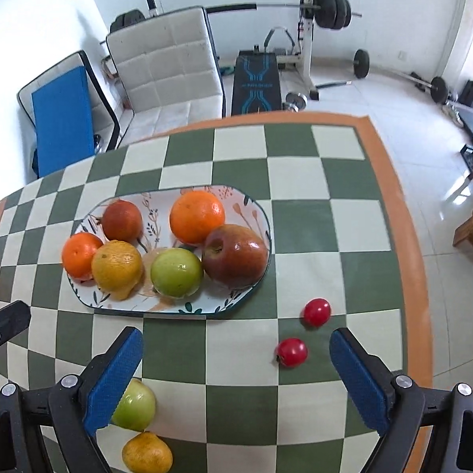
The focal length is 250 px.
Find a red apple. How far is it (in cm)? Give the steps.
Pixel: (236, 254)
Edge pixels: (203, 249), (267, 265)
Apparent span = √((267 − 203)² + (265 − 249)²) = 66 px
True span ≈ 6.2 cm
Distance = focal length × true span ÷ apparent span = 250 × 6.2 ÷ 66 = 23.5 cm
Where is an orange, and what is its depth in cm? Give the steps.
Pixel: (198, 213)
Edge pixels: (174, 235), (216, 197)
Apparent span = √((216 − 174)² + (235 − 197)²) = 57 px
True span ≈ 6.2 cm
Distance = focal length × true span ÷ apparent span = 250 × 6.2 ÷ 57 = 27.2 cm
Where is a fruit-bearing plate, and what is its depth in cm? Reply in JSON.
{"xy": [213, 299], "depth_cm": 26.4}
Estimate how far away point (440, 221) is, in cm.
100.8
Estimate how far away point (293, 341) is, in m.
0.237
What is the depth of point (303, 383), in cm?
23.9
